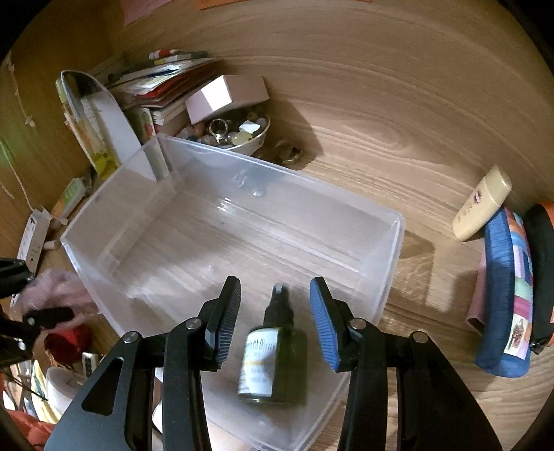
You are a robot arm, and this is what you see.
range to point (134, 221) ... 8.2 in
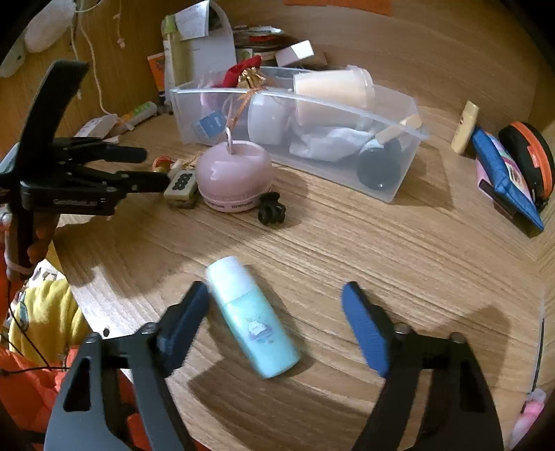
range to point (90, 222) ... 6.4 in
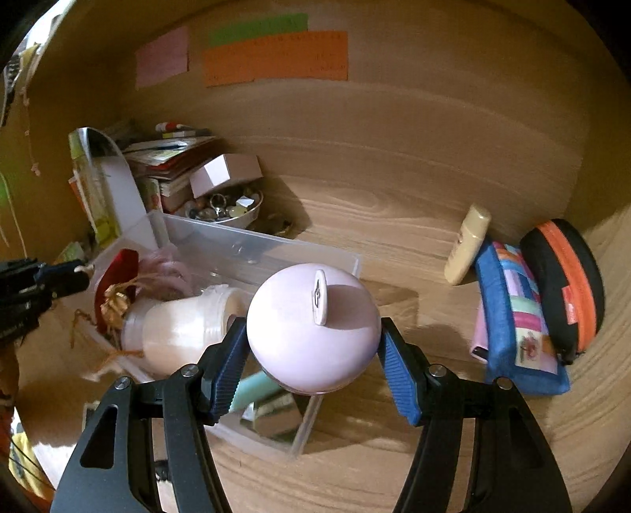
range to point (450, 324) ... 9.1 in
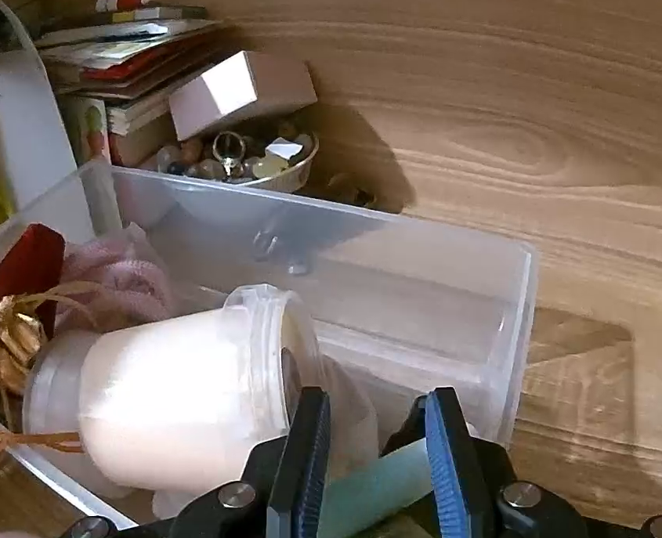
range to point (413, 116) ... 12.2 in
